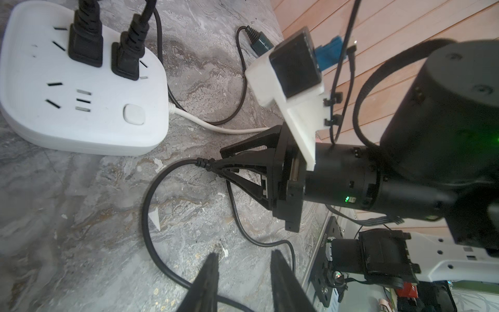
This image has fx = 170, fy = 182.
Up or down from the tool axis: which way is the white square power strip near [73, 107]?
up
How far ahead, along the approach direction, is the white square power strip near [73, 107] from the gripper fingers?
56 millimeters
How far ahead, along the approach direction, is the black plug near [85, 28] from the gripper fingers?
74 millimeters
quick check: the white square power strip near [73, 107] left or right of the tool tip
left
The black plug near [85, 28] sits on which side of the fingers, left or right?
left
